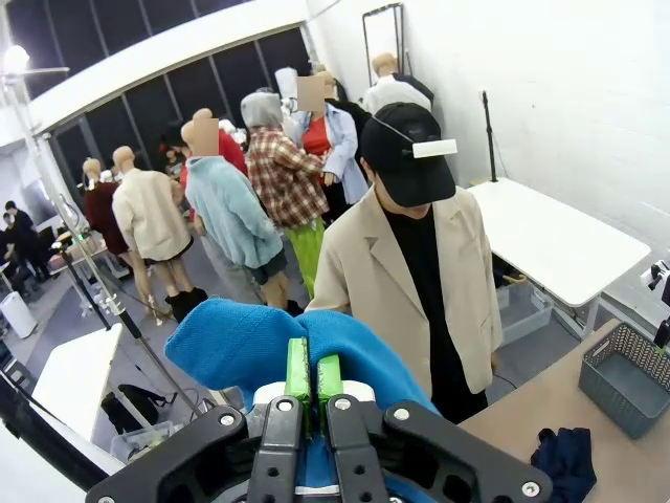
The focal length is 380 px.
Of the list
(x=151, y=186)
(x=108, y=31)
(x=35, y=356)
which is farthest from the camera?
(x=108, y=31)

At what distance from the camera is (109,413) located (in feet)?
6.84

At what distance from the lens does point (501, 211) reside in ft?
6.11

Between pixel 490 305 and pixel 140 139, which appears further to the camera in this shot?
pixel 140 139

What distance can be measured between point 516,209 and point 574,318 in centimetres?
99.7

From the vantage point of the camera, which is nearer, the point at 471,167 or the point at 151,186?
the point at 151,186

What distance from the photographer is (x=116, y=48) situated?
468.8 cm

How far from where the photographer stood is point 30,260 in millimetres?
4944

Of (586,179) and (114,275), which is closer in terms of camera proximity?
(586,179)

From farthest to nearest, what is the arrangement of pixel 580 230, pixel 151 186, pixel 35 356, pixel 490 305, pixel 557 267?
pixel 35 356, pixel 151 186, pixel 580 230, pixel 557 267, pixel 490 305

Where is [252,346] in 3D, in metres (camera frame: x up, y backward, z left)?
(-0.035, -0.139, 0.031)

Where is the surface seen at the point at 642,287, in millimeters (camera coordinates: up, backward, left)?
(-209, -1830, -1944)

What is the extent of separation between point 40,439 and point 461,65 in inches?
129.63

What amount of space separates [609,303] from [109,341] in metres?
3.20

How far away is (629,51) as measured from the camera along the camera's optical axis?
1279 millimetres

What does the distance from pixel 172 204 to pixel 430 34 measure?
102.23 inches

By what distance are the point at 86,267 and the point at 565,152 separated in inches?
221.16

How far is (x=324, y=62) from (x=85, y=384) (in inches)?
222.70

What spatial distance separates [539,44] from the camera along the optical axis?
1.86 m

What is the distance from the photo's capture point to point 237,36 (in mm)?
5321

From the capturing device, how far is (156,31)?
189.55 inches

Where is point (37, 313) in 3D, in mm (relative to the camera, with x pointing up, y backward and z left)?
(-920, -4569, 4610)

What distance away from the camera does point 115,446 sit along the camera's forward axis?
2.09 metres
